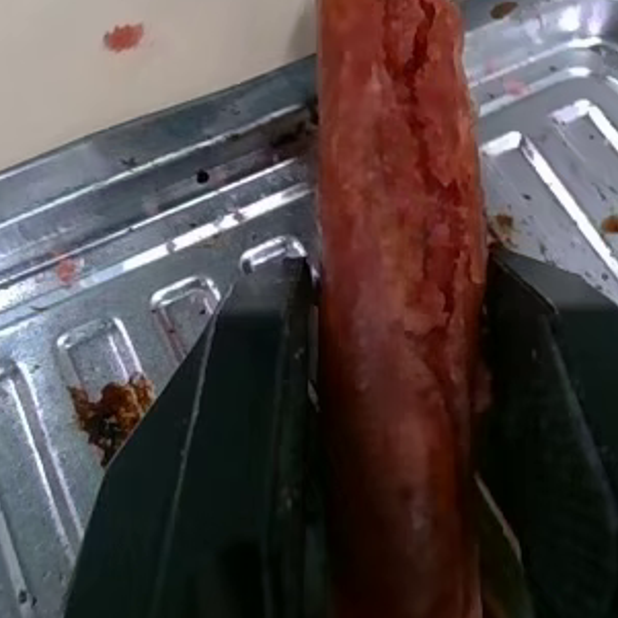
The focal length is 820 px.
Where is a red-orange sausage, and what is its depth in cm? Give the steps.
Pixel: (393, 239)
Edge pixels: (320, 292), (482, 290)
Size in pixels = sqrt((482 - 320)**2 + (292 - 290)**2) = 162 px
Physical size ~ 1.7 cm
Depth = focal length * physical size / size in pixels = 820 * 1.7 / 162 = 8.6 cm
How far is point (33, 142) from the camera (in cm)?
13.2
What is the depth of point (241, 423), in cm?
6.4
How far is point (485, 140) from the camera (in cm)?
12.6
